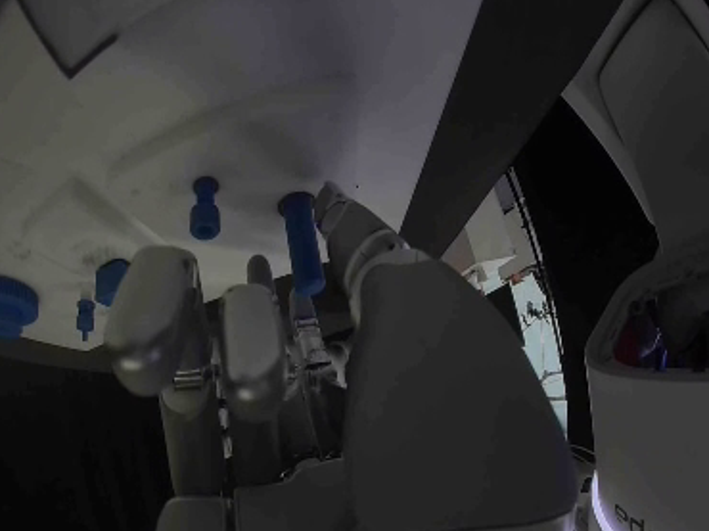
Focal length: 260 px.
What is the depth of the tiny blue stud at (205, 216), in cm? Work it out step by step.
Real size ~ 2.3 cm
Opposite edges: (205, 177), (205, 240)
Size in the image = 240 - 177 = 63 px
Depth = focal length * real size / size in the image = 260 * 2.3 / 63 = 9.5 cm
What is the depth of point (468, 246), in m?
1.590
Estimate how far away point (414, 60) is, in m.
0.088
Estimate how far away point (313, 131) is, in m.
0.101
